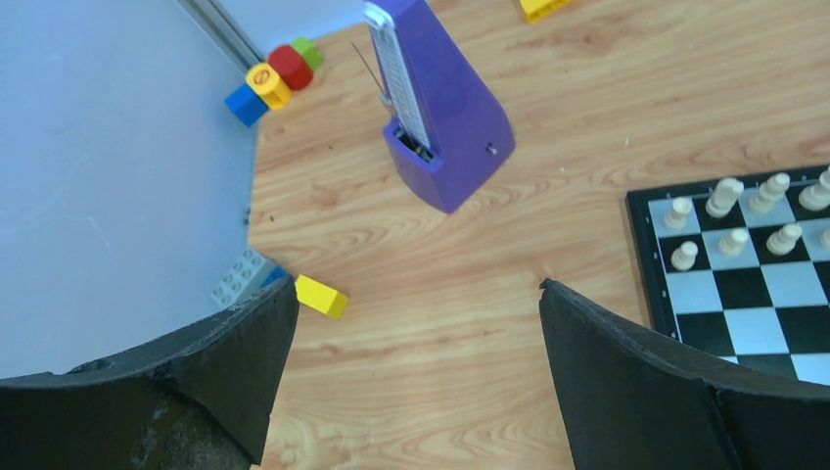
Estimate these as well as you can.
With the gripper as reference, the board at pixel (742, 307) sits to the right.
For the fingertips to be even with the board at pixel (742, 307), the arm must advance 73 mm.
